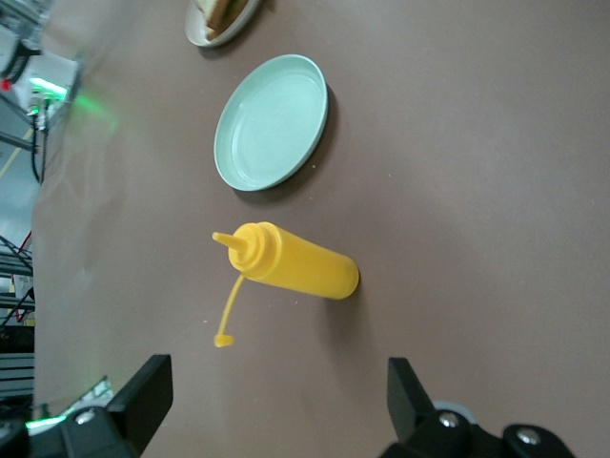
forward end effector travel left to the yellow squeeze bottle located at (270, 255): 0.12 meters
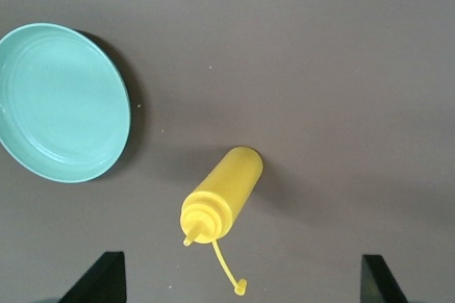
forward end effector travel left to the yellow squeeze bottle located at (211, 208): 0.18 meters
